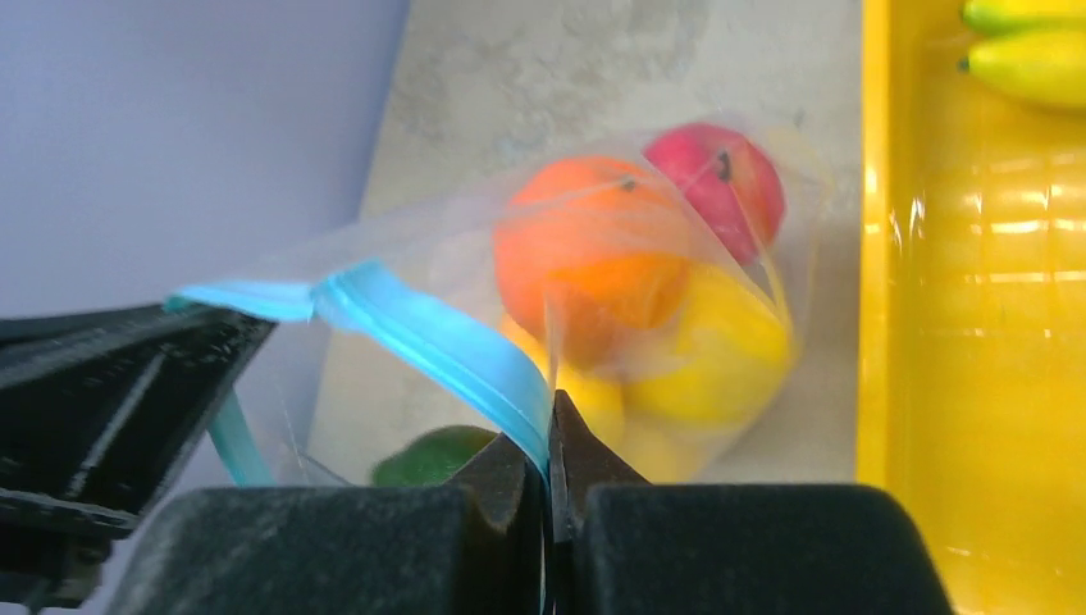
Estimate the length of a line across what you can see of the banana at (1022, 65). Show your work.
Physical size ≈ 2.8 cm
Endpoints: (1022, 32), (1022, 98)
Apparent size = 98 - 32 = 66 px
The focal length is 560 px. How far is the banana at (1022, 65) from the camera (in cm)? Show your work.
Distance = focal length * physical size / apparent size = 560 * 2.8 / 66 = 23.8 cm
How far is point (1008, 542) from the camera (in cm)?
25.7
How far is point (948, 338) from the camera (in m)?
0.28
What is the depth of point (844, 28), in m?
0.34
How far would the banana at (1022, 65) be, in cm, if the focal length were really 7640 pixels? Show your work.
Distance = focal length * physical size / apparent size = 7640 * 2.8 / 66 = 324.1 cm
